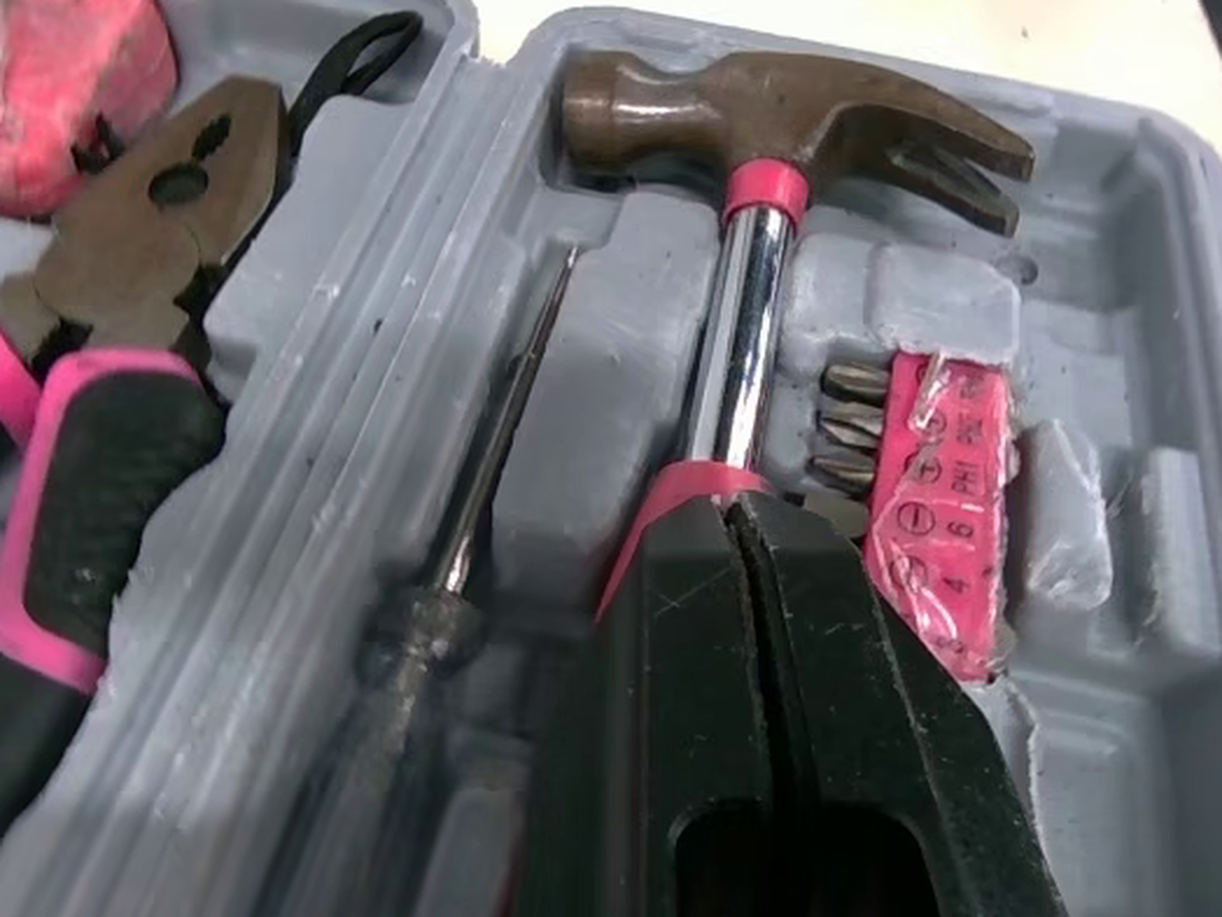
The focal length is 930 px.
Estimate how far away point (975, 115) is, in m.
0.141
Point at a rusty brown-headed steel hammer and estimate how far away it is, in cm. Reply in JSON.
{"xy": [782, 122], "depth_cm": 14.6}
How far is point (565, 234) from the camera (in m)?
0.142
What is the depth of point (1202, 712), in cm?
11.1
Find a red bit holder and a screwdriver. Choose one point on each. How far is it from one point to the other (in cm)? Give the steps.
Red bit holder: pixel (936, 535), depth ≈ 11.5 cm
Screwdriver: pixel (336, 864), depth ≈ 9.4 cm
Difference across the image ≈ 7.5 cm
Depth difference = 11.5 − 9.4 = 2.1 cm
Distance = √(difference across the image² + depth difference²) = √(7.5² + 2.1²) = 7.8 cm
